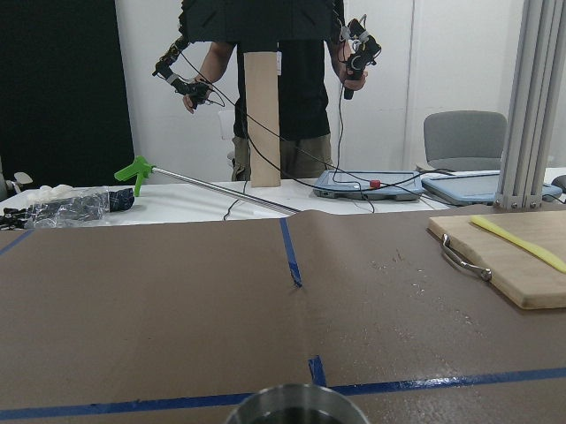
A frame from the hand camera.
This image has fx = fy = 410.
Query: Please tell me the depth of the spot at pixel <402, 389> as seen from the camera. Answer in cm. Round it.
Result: about 31 centimeters
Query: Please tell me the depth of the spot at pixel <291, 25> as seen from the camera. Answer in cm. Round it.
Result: about 114 centimeters
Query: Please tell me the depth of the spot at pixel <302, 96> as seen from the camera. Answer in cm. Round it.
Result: about 153 centimeters
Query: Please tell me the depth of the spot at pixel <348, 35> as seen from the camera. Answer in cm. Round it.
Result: about 120 centimeters
